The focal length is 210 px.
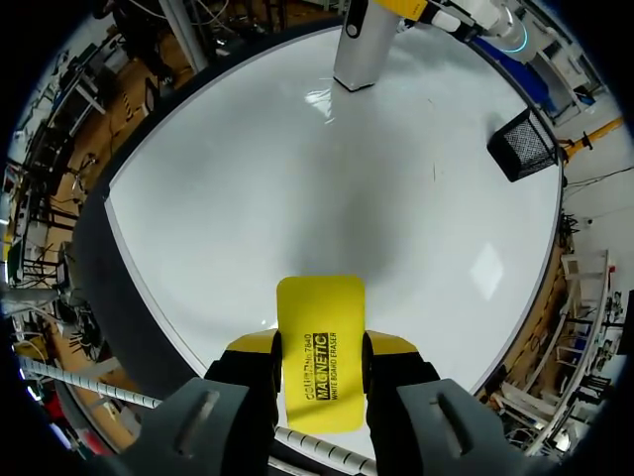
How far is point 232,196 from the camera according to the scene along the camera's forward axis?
7.51 inches

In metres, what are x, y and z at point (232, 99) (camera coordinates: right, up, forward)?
(-0.116, 0.184, 0.205)

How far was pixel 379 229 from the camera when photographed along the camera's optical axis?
0.636 ft

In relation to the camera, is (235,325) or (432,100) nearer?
(235,325)

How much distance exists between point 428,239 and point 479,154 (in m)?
0.169

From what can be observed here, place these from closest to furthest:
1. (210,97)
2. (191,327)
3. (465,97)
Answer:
(191,327) < (210,97) < (465,97)

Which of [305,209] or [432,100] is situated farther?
[432,100]

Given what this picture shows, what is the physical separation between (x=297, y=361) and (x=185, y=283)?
0.153 meters

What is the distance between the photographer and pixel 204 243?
18.4cm

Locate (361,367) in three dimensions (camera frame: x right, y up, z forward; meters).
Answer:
(0.021, -0.066, 0.095)

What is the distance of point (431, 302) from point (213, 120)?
32.6 cm

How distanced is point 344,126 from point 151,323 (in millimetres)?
319

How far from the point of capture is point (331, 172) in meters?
0.198

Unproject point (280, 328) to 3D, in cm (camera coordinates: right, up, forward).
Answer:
(-2.1, -4.4, 10.0)

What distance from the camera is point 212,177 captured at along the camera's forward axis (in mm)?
192

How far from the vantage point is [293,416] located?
88 millimetres

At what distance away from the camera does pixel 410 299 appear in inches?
7.39

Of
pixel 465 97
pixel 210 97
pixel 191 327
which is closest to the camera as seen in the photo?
pixel 191 327

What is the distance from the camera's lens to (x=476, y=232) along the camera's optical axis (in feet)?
0.656

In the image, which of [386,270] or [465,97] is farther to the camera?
[465,97]

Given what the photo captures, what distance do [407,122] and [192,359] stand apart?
1.218 ft

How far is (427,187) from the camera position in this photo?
0.662ft

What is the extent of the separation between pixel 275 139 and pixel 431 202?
18.0 cm
